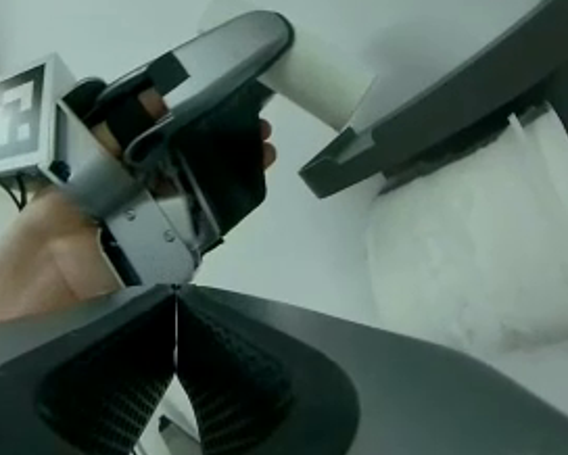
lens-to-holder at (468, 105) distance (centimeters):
12.2
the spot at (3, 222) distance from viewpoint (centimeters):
150.0
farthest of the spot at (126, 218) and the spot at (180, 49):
spot at (126, 218)
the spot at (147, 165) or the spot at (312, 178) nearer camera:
spot at (147, 165)
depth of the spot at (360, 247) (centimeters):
31.4
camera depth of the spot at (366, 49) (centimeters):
20.6
